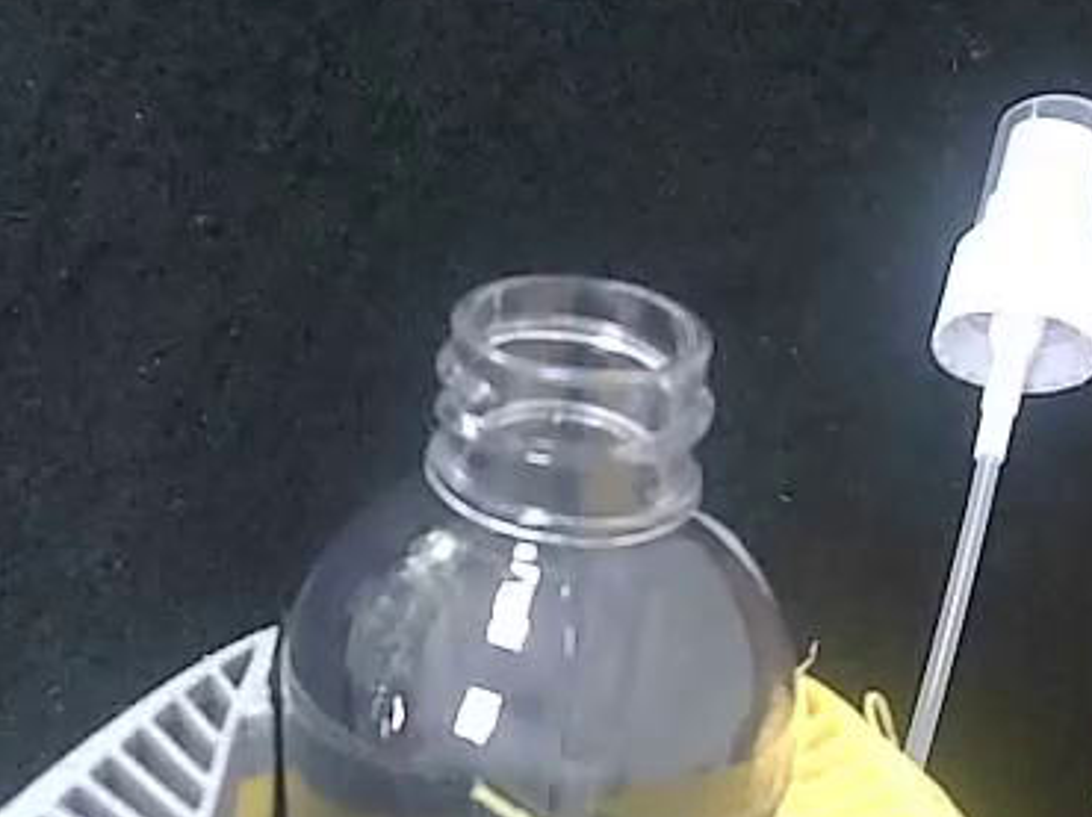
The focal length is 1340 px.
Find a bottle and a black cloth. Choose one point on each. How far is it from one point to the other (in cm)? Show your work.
Bottle: pixel (532, 641), depth ≈ 10.2 cm
Black cloth: pixel (39, 160), depth ≈ 20.8 cm
Difference in the image plane ≈ 9.3 cm
Depth difference = 20.8 - 10.2 = 10.6 cm
Straight-line distance = sqrt(difference in the image plane^2 + depth difference^2) = sqrt(9.3^2 + 10.6^2) = 14.1 cm
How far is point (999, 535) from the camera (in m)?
0.197
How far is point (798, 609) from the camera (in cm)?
19.2
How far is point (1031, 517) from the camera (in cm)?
19.8
